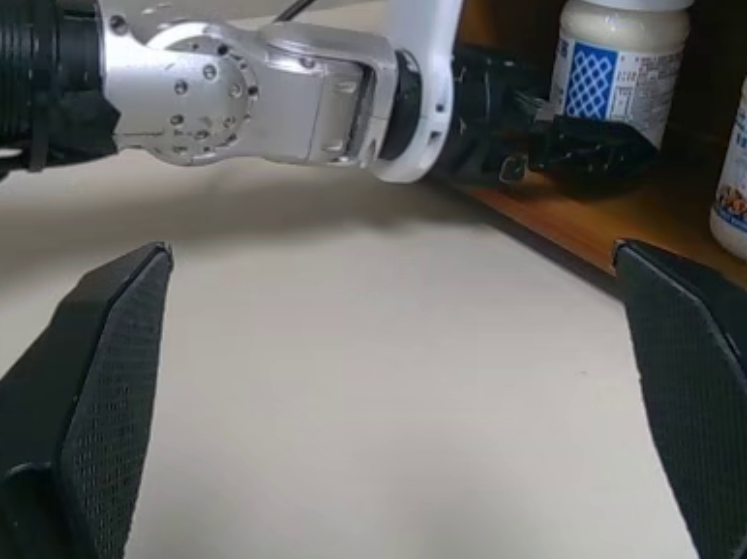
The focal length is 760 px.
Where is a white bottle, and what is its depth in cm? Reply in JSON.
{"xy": [624, 16], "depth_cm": 31.2}
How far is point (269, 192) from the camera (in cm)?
39.7
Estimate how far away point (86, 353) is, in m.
0.077
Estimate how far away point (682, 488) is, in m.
0.084
